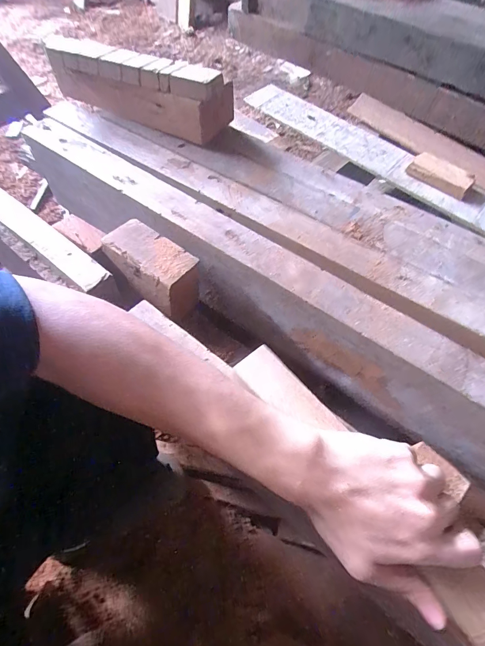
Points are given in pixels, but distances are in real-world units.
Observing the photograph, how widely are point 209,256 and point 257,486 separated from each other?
0.419 metres

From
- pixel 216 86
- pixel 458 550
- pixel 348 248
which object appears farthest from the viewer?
pixel 216 86

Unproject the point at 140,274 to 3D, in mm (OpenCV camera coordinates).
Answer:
(-124, -59, 421)

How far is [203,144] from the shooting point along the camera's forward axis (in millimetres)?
542

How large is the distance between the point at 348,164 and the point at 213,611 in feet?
2.917

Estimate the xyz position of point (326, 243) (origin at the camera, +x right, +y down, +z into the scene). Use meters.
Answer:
(0.103, -0.097, 0.422)

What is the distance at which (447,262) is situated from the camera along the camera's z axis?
0.418 meters

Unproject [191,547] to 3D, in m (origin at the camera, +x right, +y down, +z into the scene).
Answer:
(-0.087, 0.386, 0.590)

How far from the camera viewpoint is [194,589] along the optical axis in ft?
1.849

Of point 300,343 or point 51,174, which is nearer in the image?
point 300,343

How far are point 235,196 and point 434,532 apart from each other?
418 mm

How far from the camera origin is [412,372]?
0.352 meters

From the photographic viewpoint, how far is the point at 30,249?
412 millimetres

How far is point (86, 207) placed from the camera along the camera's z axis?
0.579 meters

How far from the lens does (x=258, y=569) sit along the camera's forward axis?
0.570 m

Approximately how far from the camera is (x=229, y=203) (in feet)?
1.511

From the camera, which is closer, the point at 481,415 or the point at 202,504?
the point at 481,415

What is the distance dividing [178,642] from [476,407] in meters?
0.556

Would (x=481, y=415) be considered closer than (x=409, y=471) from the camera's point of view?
No

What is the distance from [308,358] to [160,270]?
0.727 feet

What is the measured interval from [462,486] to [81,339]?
38.9cm

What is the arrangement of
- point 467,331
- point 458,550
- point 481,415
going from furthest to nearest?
point 467,331, point 481,415, point 458,550

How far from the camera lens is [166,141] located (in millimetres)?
522
